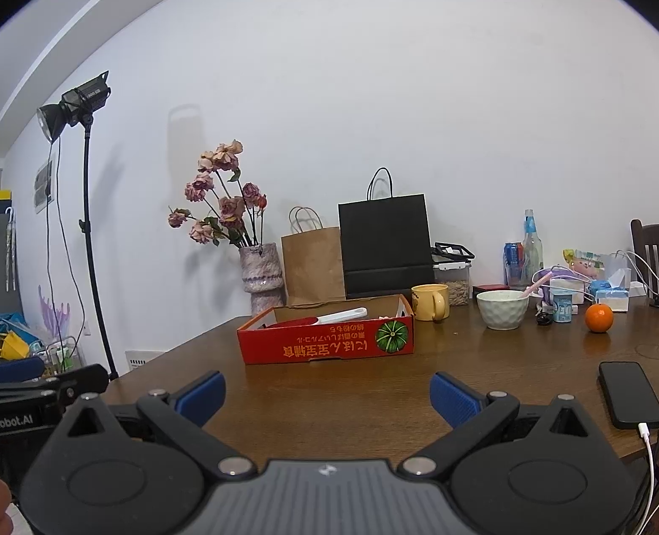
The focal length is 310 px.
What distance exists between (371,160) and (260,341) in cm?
68.5

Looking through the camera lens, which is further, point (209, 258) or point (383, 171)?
point (209, 258)

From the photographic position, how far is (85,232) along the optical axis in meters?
0.884

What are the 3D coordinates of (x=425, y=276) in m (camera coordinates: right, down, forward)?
(0.266, 0.023, 0.849)

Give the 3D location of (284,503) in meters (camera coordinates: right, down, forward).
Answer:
(-0.008, 0.039, 0.041)

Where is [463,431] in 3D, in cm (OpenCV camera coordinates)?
(3.3, 3.9, 6.4)

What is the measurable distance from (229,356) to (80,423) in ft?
2.027

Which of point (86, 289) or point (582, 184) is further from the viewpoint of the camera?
point (86, 289)

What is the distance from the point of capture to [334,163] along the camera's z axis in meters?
1.002

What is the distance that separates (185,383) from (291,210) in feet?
2.275

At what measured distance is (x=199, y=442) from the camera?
2.29 inches

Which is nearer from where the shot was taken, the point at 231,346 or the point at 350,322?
the point at 350,322

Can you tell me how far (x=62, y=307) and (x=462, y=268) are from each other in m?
2.220

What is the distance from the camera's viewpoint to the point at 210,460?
0.052 metres

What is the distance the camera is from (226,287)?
1.146 metres

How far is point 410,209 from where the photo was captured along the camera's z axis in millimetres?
851

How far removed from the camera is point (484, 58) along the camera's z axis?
0.827 meters

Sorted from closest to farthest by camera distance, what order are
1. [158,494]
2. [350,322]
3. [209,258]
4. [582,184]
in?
[158,494]
[350,322]
[582,184]
[209,258]

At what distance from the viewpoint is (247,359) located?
1.889 feet

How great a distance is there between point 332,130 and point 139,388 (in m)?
0.930

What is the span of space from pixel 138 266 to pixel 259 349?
103.0 cm

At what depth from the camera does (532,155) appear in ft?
2.725

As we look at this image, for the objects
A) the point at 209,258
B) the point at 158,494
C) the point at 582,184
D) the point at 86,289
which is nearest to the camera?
the point at 158,494
